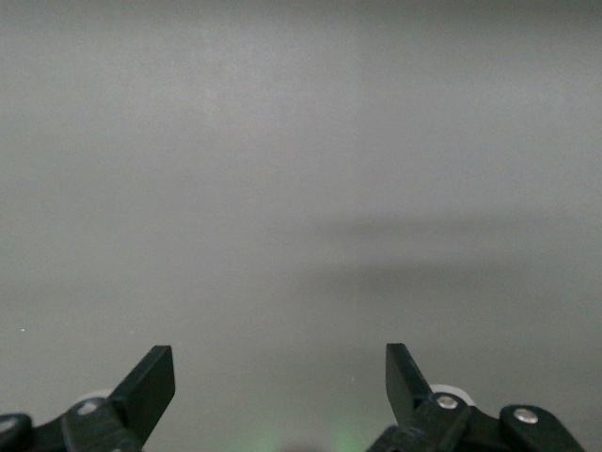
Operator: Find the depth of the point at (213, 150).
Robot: Its depth is about 54.5 centimeters.
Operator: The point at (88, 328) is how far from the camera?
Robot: I'd say 62.0 centimeters.
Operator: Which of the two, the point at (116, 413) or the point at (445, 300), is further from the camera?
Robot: The point at (445, 300) is deeper.
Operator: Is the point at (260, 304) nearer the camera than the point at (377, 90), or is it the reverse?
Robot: The point at (377, 90) is nearer the lens.
